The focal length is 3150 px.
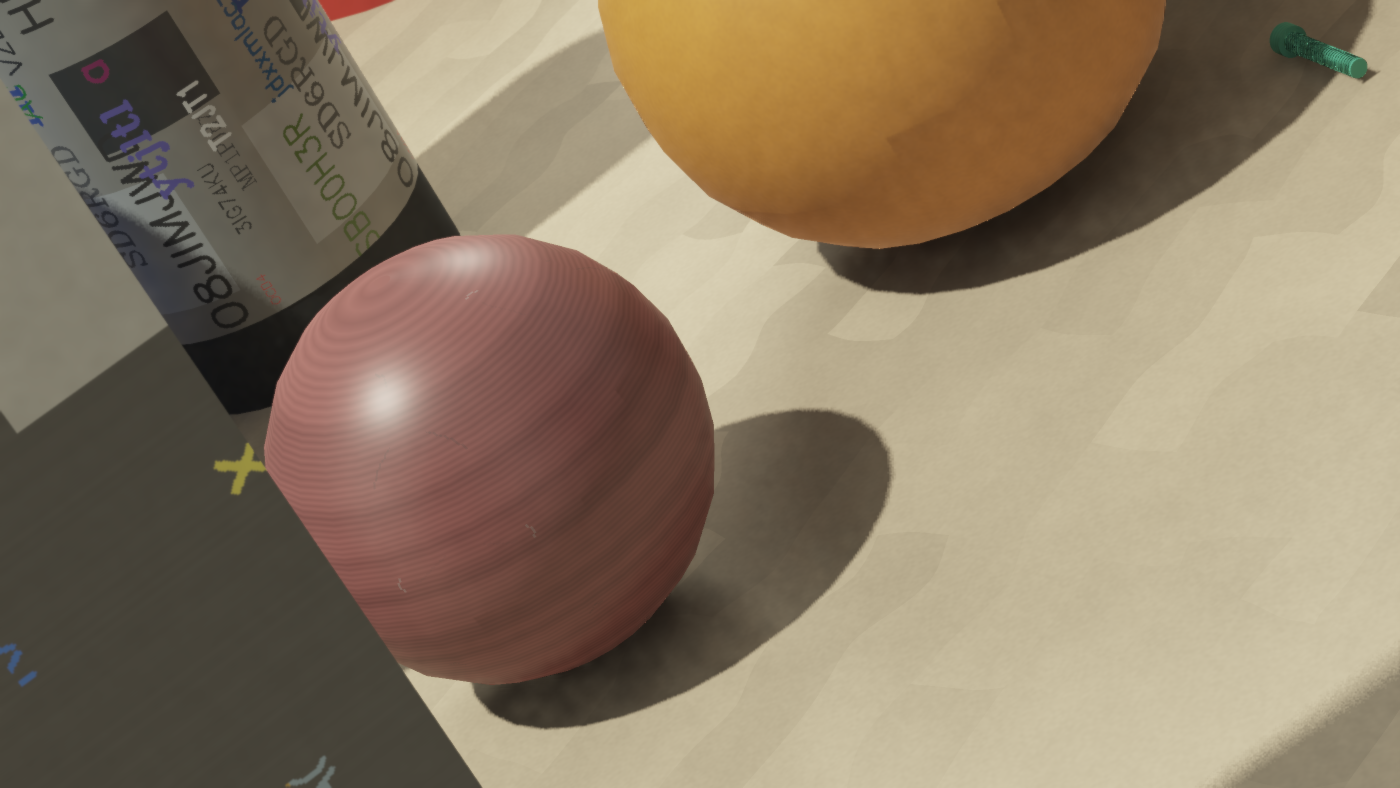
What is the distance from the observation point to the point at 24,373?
8.16 inches

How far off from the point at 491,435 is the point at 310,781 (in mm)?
147

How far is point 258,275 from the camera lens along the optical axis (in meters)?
0.50

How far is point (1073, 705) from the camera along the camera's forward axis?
13.79 inches

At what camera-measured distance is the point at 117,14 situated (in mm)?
476

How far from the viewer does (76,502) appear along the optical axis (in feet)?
0.69

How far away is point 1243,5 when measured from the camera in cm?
46.4

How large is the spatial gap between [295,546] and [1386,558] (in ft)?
0.54

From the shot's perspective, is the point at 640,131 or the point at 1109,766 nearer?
the point at 1109,766

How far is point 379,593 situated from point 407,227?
0.470ft

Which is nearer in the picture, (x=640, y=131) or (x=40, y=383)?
(x=40, y=383)

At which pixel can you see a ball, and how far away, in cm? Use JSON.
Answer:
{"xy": [496, 455], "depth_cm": 37.0}

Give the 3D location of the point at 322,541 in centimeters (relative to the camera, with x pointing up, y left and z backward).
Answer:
(-1.8, 4.5, -37.9)

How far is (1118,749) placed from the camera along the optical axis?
34.0 centimetres

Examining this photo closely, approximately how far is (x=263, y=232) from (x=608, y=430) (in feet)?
0.45

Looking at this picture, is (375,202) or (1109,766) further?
(375,202)

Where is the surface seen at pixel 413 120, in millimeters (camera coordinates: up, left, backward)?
(51, 53, -582)

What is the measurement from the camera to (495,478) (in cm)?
37.0
